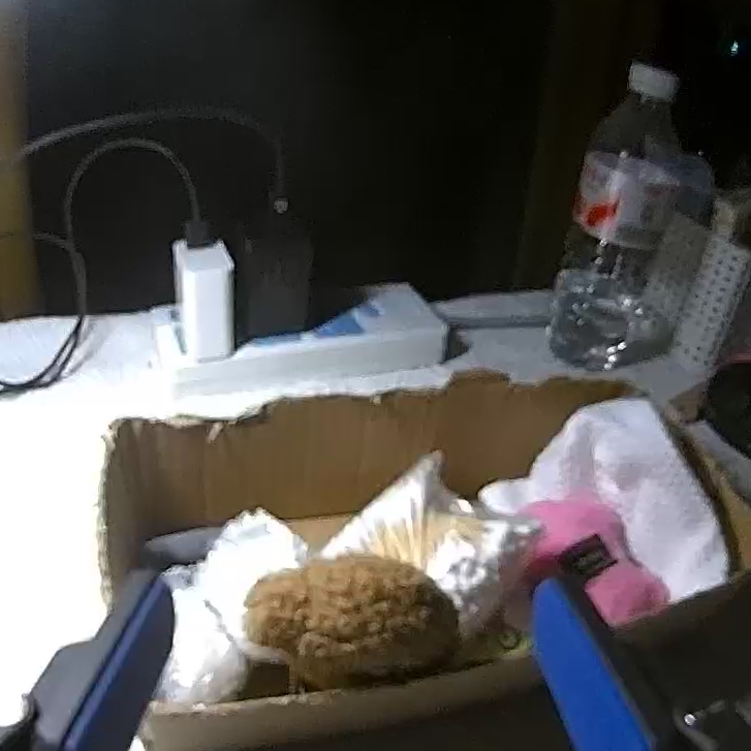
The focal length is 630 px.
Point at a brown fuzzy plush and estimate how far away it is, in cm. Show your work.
Position in the image: (349, 619)
Opposite edges: (246, 636), (455, 606)
Size in pixels = √((455 - 246)² + (636 - 606)²) = 211 px
Actual size ≈ 5.9 cm
Depth = focal length × actual size / size in pixels = 630 × 5.9 / 211 = 17.6 cm
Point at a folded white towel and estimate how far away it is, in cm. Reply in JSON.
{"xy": [631, 470], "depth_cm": 25.4}
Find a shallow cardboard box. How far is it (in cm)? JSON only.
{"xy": [353, 713], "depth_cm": 18.9}
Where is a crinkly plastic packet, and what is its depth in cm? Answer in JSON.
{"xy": [437, 538], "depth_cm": 23.4}
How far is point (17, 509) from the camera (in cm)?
28.3
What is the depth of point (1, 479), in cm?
29.6
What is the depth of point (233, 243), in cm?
35.0
